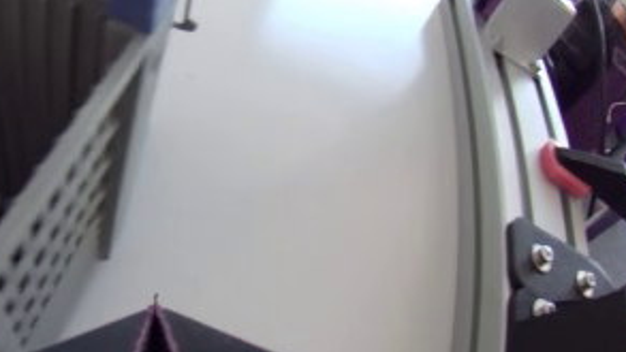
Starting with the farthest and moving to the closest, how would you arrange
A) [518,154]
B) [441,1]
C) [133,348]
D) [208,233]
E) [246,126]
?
[441,1] > [518,154] > [246,126] > [208,233] > [133,348]

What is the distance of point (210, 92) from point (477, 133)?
0.541 ft

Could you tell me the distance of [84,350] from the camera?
2.60 inches

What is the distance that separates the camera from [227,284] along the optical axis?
0.196 metres

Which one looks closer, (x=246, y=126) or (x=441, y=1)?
(x=246, y=126)

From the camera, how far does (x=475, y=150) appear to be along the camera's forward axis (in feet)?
0.948

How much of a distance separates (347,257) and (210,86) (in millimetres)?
115

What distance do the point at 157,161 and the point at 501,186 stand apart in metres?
0.177

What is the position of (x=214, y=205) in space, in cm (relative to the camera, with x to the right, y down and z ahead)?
(-4.4, 1.3, 21.4)

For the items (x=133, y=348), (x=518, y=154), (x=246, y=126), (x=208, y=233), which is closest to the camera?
(x=133, y=348)

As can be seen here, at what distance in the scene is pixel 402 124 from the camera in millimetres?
303

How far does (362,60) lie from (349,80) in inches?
1.11

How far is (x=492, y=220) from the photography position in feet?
0.794

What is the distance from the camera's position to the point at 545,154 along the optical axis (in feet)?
0.906

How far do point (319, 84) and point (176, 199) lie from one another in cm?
12.5

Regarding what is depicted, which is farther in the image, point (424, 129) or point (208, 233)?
point (424, 129)

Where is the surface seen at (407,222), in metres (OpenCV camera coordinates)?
(0.052, 0.024, 0.259)

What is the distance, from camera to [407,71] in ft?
1.118

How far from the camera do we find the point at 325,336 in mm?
202

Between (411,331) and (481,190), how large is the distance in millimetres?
90

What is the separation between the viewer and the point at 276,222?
0.223m

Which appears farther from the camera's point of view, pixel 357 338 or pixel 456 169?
pixel 456 169

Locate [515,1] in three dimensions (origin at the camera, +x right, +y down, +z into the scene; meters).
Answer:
(0.160, -0.125, 0.324)
